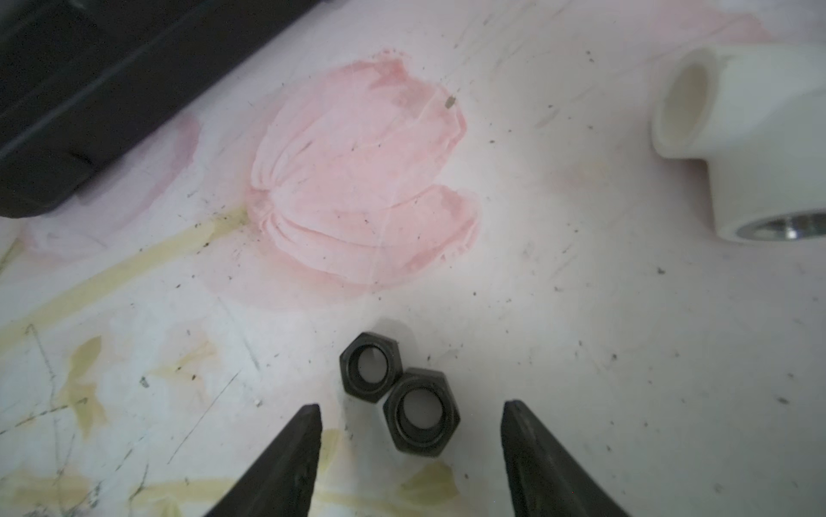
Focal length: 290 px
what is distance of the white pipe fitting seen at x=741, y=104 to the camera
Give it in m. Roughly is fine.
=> 0.10 m.
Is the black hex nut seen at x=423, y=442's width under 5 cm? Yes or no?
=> Yes.
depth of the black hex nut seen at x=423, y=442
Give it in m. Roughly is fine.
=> 0.10 m.
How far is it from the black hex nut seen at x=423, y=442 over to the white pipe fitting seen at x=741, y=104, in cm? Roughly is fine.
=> 15 cm.
